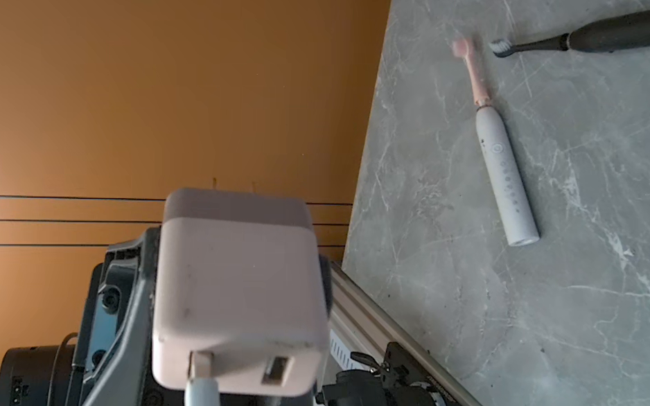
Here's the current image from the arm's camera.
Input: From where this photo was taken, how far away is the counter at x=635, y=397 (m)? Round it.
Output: About 0.42 meters
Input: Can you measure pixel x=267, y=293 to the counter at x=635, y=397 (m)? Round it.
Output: About 0.41 meters
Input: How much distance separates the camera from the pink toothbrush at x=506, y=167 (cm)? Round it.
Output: About 51 centimeters
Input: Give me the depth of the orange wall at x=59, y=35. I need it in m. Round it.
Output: About 0.57 meters
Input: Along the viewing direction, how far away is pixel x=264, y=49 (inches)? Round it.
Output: About 28 inches
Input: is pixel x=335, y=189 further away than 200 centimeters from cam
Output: No
